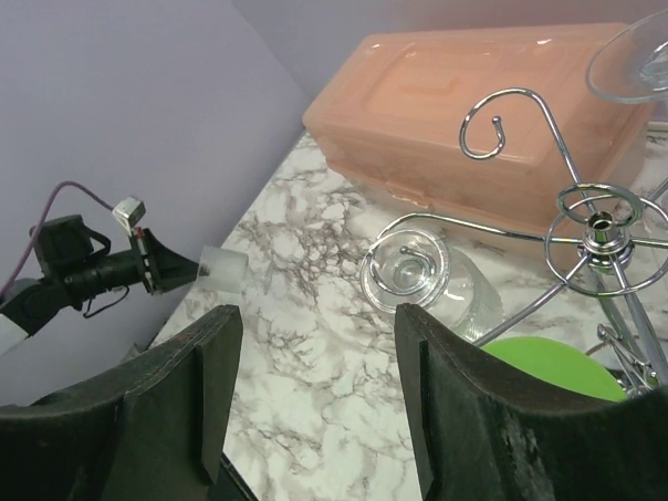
Input: What depth does the camera see the spot at (x=488, y=451) at?
[1] 9 centimeters
[2] 6 centimeters
Output: 2
Input: Distance, the spot at (x=488, y=451) to the spot at (x=311, y=268)?
[1] 75 centimeters
[2] 34 centimeters
Output: 1
Input: farther from camera: the spot at (x=29, y=24) than the spot at (x=450, y=417)?
[1] Yes
[2] No
Output: 1
Input: Say the depth of the spot at (x=311, y=268).
[1] 81 centimeters
[2] 121 centimeters
Output: 1
Input: Camera distance of the spot at (x=217, y=263)?
[1] 69 centimeters
[2] 35 centimeters
Output: 1
Input: The spot at (x=524, y=392) — depth?
[1] 15 centimeters
[2] 7 centimeters
Output: 2
